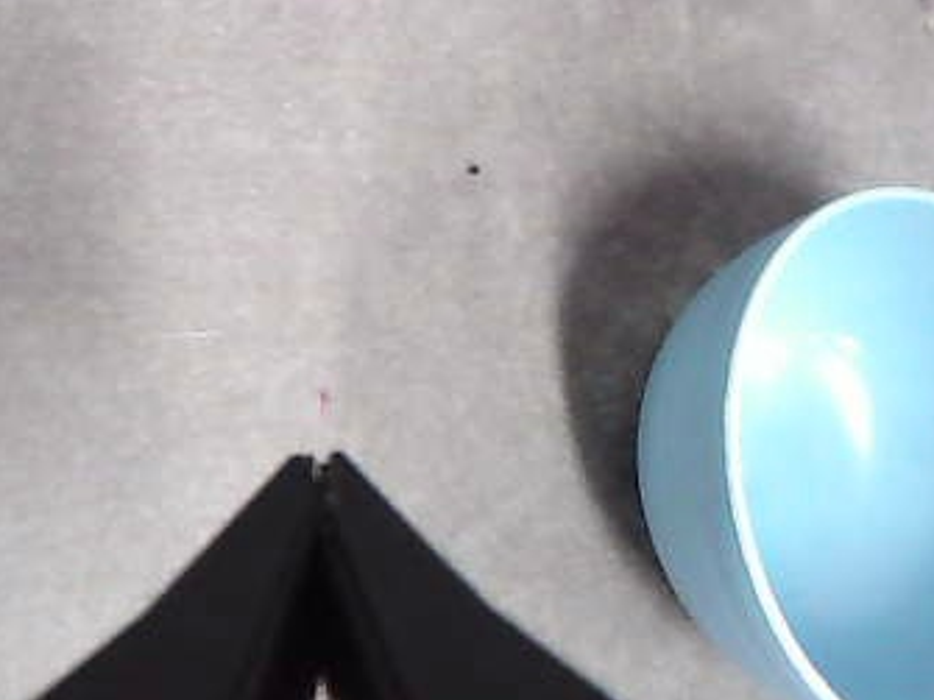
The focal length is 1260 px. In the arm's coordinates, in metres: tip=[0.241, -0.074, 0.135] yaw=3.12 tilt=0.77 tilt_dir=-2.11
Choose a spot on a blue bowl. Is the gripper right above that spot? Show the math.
Blue bowl: at (882, 458)
Going straight down, the gripper lands at: (28, 580)
Offset right in the image ~ 0.212 m
Offset up in the image ~ 0.033 m
Image right, in the arm's axes = (cos(yaw), sin(yaw)) = (cos(3.12), sin(3.12)) = (-1.000, 0.022)
Image up, in the arm's axes = (-sin(yaw), cos(yaw)) = (-0.022, -1.000)
Move = offset right * image right + offset up * image up = 0.212 * (-1.000, 0.022) + 0.033 * (-0.022, -1.000) = (-0.213, -0.028) m
Target = tip + move = (0.241, -0.074) + (-0.213, -0.028) = (0.028, -0.102) m
Distance to move = sqrt((-0.213)**2 + (-0.028)**2) = 0.215 m
Lined up (within 0.02 m)? 0.215 >= 0.02, so no
